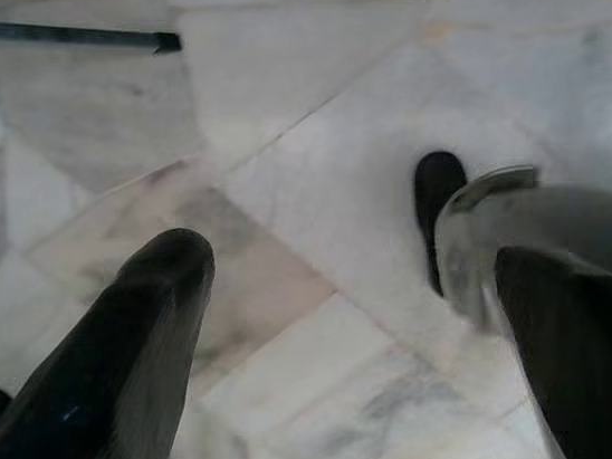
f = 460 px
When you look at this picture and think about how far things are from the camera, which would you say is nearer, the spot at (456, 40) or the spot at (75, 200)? The spot at (456, 40)
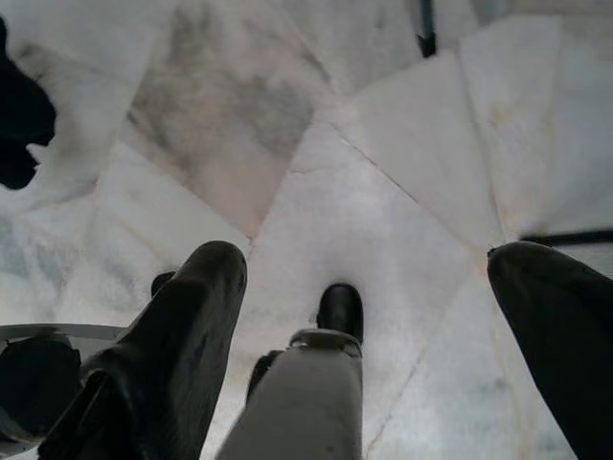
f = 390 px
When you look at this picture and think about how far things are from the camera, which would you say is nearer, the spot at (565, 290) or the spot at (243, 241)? The spot at (565, 290)
